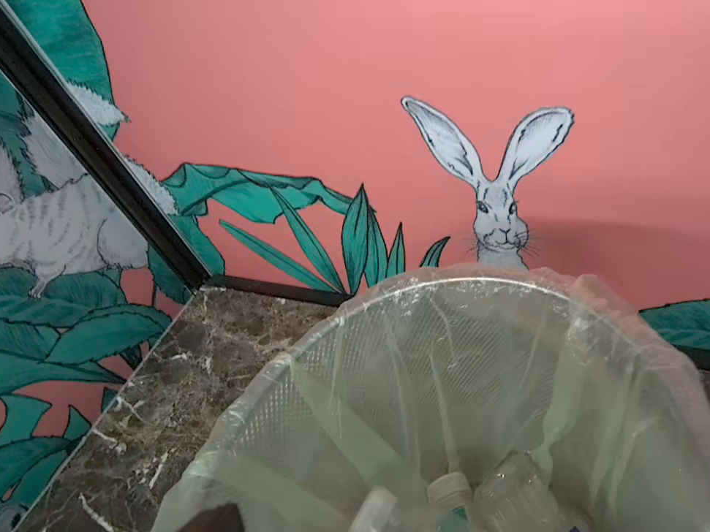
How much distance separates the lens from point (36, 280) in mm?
730

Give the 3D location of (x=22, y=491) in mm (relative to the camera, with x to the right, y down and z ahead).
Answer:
(-399, 263, 747)

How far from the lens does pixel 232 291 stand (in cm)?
82.9

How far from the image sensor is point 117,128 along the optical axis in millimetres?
724

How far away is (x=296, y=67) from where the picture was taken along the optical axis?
0.52 meters

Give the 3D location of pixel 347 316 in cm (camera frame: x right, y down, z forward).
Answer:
(-0.1, 3.0, 32.5)

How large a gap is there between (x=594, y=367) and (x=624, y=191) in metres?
0.23

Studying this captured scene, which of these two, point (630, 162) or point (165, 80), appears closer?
point (630, 162)

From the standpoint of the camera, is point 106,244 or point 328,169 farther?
point 106,244

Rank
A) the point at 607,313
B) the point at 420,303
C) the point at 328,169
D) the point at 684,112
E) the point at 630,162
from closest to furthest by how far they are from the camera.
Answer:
1. the point at 607,313
2. the point at 420,303
3. the point at 684,112
4. the point at 630,162
5. the point at 328,169

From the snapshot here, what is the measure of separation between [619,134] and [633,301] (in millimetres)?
214

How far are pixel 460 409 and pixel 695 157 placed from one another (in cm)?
28.7

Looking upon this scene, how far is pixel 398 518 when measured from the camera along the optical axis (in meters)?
0.36

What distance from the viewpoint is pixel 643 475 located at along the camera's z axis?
26.5 cm

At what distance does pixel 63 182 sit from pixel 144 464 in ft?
1.15

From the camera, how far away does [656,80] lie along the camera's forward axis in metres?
0.35

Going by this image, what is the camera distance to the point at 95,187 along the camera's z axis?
0.78 metres

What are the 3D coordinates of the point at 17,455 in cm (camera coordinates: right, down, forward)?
(-39.9, 21.7, 73.5)

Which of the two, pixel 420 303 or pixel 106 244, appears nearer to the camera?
pixel 420 303

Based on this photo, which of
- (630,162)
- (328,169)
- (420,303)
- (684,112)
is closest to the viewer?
(420,303)

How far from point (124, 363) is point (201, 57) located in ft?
1.54

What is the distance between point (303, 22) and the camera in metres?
0.47

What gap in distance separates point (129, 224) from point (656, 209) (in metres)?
0.72
